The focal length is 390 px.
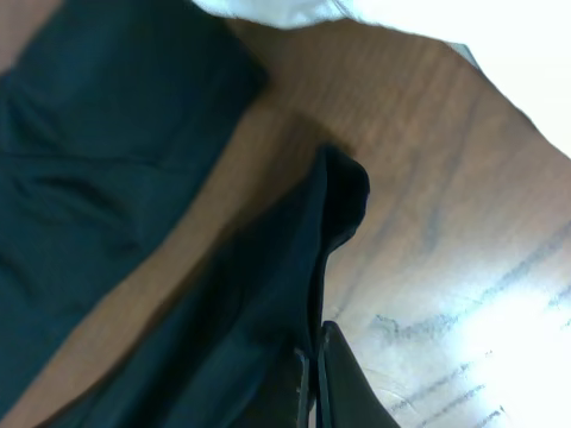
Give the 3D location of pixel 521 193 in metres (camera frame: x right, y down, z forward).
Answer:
(0.112, -0.010, 0.175)

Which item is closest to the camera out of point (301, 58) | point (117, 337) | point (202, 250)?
point (301, 58)

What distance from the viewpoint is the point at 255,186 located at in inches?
8.27

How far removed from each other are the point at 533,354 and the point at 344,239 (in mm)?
111

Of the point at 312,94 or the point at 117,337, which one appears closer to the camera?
the point at 312,94

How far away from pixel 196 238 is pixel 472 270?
0.491ft

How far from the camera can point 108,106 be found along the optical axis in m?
0.22

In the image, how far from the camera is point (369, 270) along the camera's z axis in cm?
20.1

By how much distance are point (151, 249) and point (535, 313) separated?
0.21 meters

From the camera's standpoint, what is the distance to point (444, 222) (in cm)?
18.7

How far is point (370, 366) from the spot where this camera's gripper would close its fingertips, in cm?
13.1

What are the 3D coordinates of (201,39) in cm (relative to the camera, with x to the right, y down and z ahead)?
(-4.3, -9.1, 20.3)

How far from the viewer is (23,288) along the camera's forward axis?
25.8 centimetres

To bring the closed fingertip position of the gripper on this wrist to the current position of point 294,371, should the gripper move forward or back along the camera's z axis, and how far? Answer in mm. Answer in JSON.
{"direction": "back", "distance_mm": 26}

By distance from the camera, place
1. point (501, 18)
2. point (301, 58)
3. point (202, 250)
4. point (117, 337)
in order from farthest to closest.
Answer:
1. point (117, 337)
2. point (202, 250)
3. point (301, 58)
4. point (501, 18)

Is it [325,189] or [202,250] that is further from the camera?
[202,250]

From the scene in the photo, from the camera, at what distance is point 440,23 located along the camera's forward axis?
0.508ft

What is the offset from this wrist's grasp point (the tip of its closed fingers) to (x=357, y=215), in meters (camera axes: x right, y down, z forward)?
(0.031, -0.034, 0.103)

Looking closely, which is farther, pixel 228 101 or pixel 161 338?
pixel 161 338

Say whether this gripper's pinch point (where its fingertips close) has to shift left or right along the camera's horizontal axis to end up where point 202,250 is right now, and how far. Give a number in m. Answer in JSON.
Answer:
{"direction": "left", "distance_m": 0.053}

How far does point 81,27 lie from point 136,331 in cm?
17.8

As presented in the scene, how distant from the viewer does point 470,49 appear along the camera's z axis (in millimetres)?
162

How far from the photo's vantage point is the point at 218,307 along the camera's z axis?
0.23 metres

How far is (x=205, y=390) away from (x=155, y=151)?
143mm

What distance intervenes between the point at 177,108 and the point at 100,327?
0.485 ft

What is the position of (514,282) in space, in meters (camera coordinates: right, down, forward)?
(0.113, 0.034, 0.182)

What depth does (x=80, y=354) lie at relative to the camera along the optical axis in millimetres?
261
